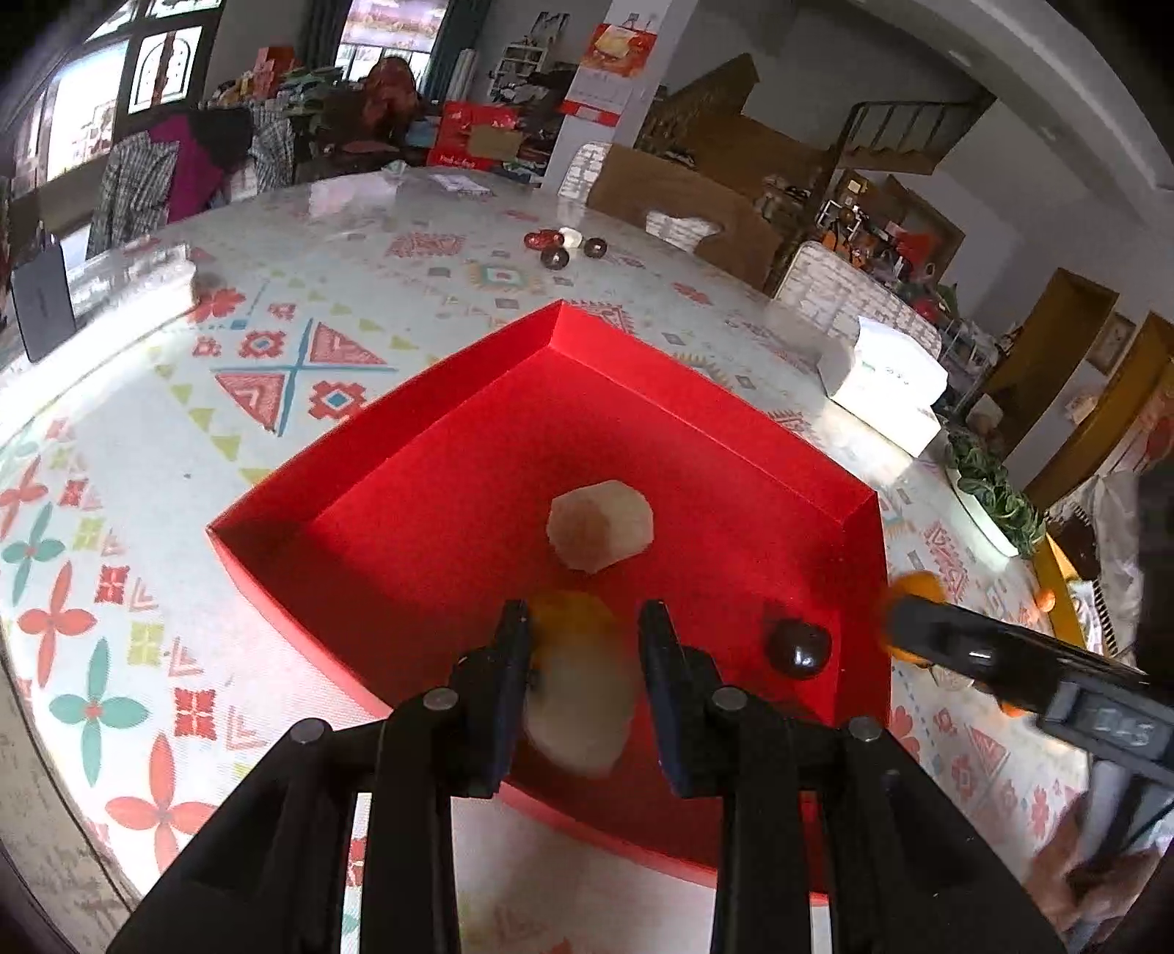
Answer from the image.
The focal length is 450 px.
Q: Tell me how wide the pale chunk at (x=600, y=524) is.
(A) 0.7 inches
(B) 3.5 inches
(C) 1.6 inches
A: (C)
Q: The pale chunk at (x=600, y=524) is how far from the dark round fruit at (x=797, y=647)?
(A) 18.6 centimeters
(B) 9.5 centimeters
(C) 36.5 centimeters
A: (B)
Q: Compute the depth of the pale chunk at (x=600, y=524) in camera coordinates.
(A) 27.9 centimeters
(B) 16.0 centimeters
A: (B)
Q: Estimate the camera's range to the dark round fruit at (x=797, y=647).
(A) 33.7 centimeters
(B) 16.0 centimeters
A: (B)
